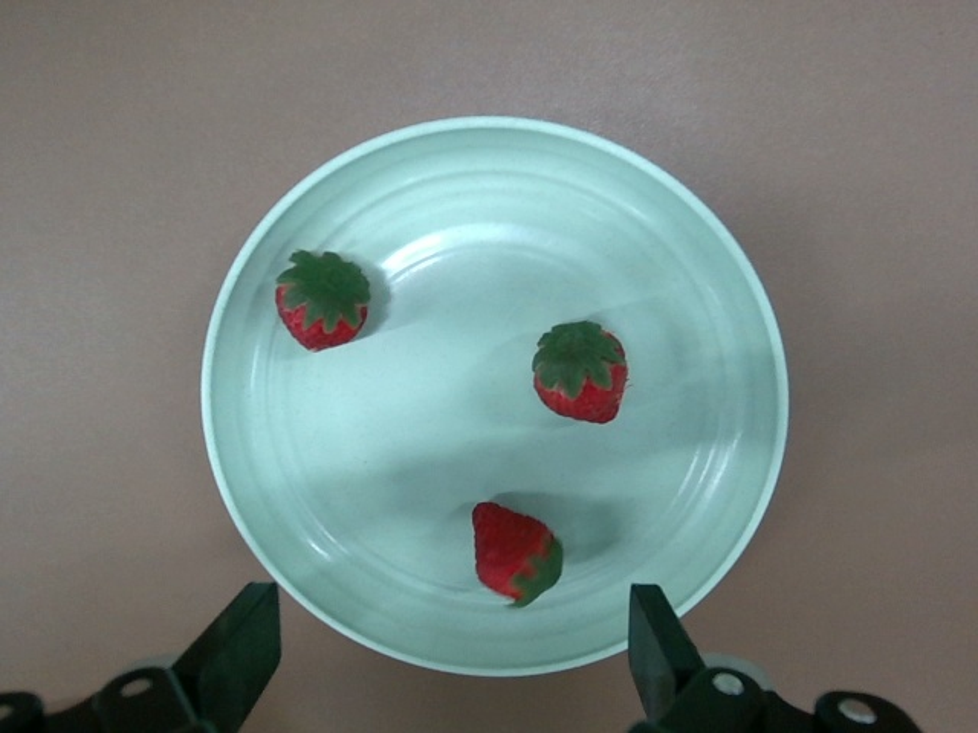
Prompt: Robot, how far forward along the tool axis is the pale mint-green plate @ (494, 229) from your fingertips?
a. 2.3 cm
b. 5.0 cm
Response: b. 5.0 cm

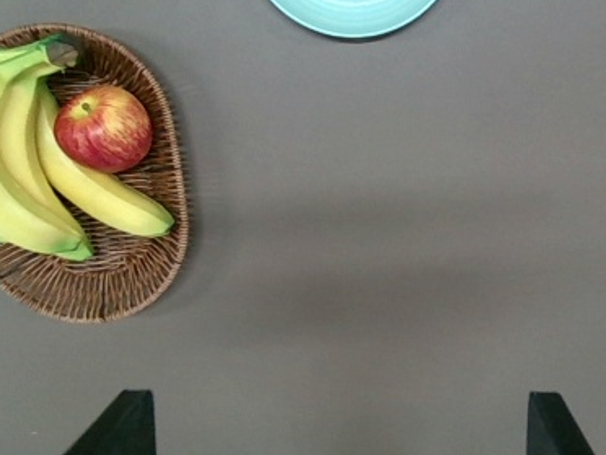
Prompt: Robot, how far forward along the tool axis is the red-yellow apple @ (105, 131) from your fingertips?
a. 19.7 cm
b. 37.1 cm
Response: b. 37.1 cm

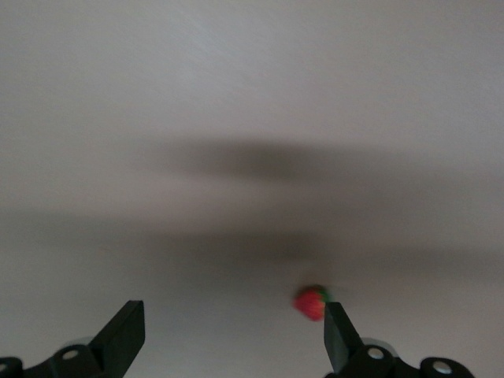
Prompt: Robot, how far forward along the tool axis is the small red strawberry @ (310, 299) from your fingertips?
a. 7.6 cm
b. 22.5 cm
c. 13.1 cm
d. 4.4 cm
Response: c. 13.1 cm

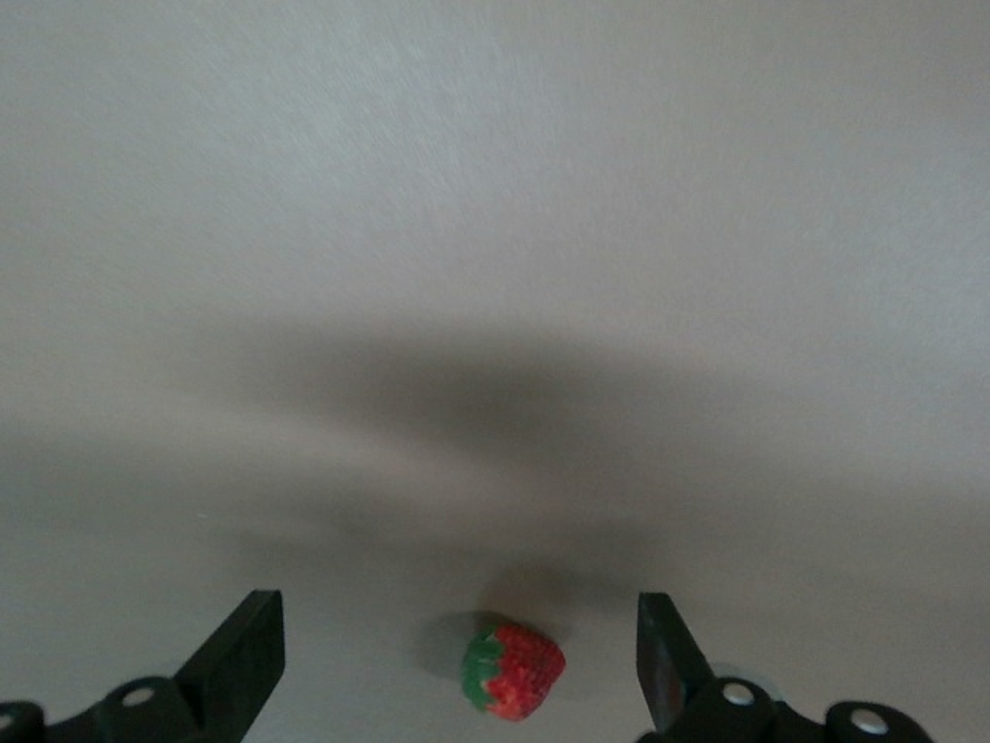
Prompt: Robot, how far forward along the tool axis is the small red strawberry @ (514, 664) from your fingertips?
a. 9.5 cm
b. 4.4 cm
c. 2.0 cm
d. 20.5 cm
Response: b. 4.4 cm

